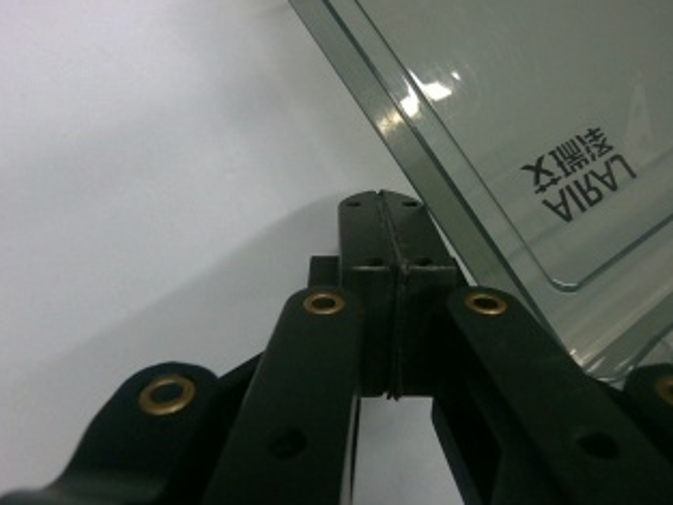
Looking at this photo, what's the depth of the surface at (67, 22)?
approx. 0.111 m
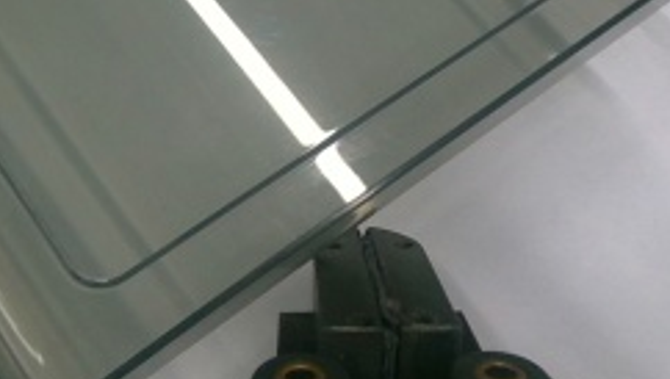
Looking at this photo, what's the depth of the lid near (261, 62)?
approx. 0.126 m
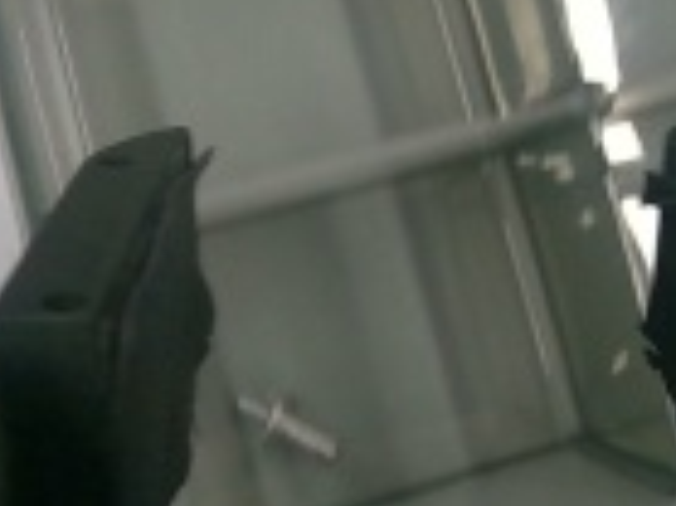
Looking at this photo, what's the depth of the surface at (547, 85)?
approx. 0.137 m
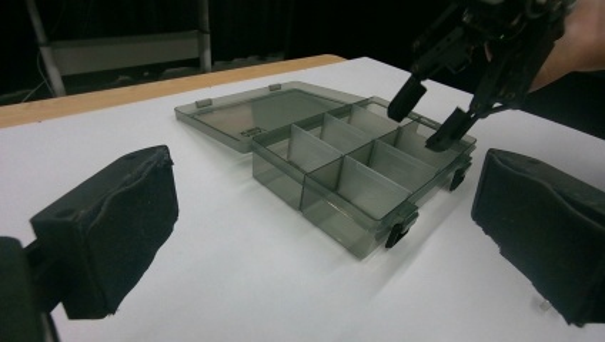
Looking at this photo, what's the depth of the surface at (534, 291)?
approx. 0.226 m
